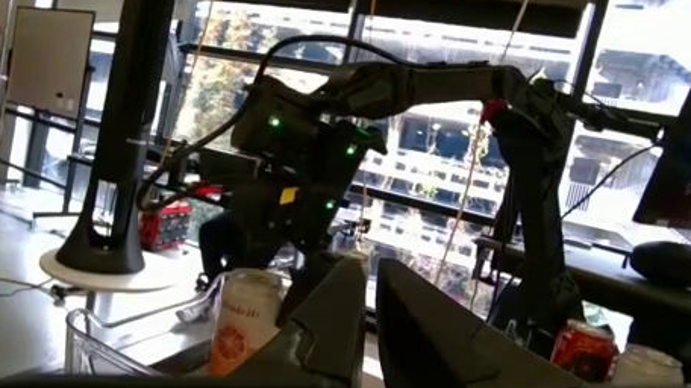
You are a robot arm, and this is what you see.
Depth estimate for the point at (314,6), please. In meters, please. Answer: 3.620 m.
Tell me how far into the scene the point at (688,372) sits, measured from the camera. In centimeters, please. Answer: 87.7 cm.
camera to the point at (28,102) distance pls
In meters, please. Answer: 3.597 m.
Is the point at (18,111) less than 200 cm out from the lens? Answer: No.
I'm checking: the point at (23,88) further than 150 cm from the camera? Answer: Yes.
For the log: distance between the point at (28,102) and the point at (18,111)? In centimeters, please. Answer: 33.6 cm.
